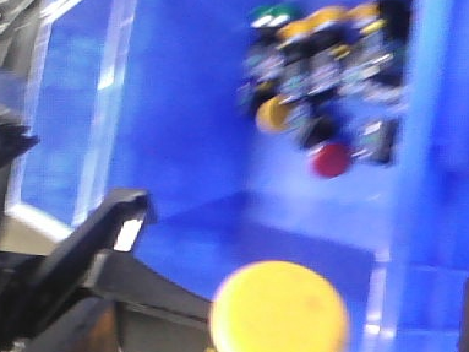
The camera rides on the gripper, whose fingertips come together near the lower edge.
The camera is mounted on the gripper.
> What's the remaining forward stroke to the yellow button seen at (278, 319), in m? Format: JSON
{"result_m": 0.041}
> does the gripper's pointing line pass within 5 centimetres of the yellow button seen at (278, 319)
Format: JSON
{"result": true}
